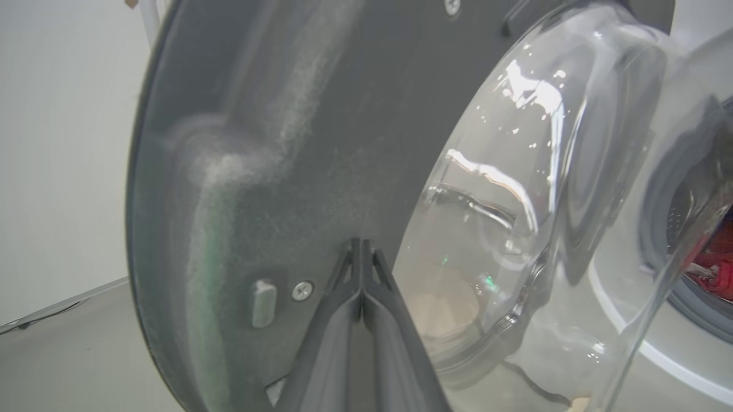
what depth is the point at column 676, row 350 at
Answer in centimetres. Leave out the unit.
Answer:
34.8
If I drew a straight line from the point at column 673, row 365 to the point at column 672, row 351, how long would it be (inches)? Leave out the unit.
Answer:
0.9
